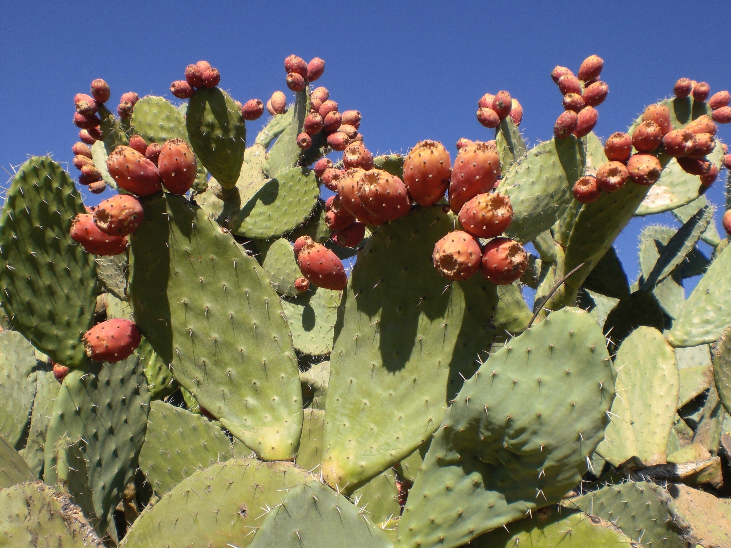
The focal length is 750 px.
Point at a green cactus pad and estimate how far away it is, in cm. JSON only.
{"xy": [399, 348], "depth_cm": 87.0}
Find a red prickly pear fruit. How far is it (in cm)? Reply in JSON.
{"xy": [473, 174], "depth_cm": 80.3}
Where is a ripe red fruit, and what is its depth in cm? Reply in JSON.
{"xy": [95, 237], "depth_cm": 84.5}
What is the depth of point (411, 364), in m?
0.868
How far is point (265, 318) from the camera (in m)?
0.896
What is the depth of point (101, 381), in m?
1.039
